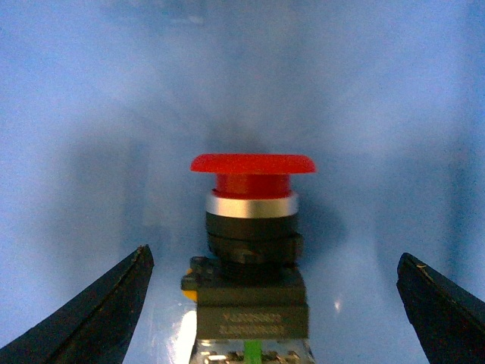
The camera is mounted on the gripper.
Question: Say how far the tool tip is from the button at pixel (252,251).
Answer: 1.2 centimeters

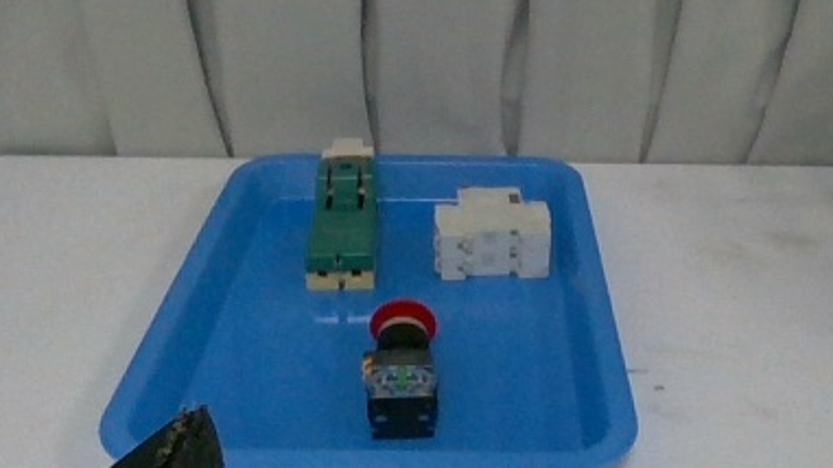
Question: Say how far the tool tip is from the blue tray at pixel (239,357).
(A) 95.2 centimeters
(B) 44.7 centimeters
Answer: B

